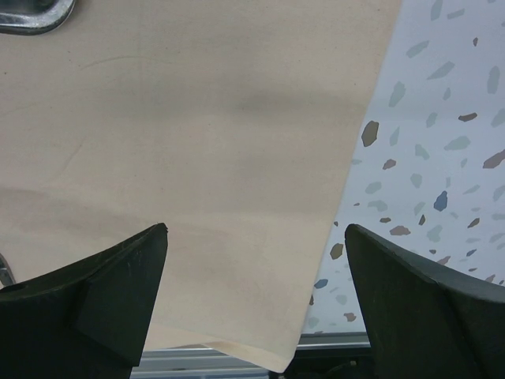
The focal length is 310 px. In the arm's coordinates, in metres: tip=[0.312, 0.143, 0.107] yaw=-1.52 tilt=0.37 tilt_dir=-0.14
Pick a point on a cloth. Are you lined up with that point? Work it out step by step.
Cloth: pixel (200, 118)
Going straight down, the gripper lands at: (247, 155)
Error right in the picture ≈ -0.032 m
Error up in the picture ≈ 0.030 m
Picture right, in the arm's axes = (cos(yaw), sin(yaw)) = (cos(-1.52), sin(-1.52)) = (0.051, -0.999)
Picture up, in the arm's axes = (-sin(yaw), cos(yaw)) = (0.999, 0.051)
Move = error right × picture right + error up × picture up = -0.032 × (0.051, -0.999) + 0.030 × (0.999, 0.051) = (0.028, 0.033) m
New position = tip + move = (0.312, 0.143) + (0.028, 0.033) = (0.340, 0.176) m
Length of the move = √(0.028² + 0.033²) = 0.043 m
Lined up (within 0.02 m)? 0.043 ≥ 0.02, so no
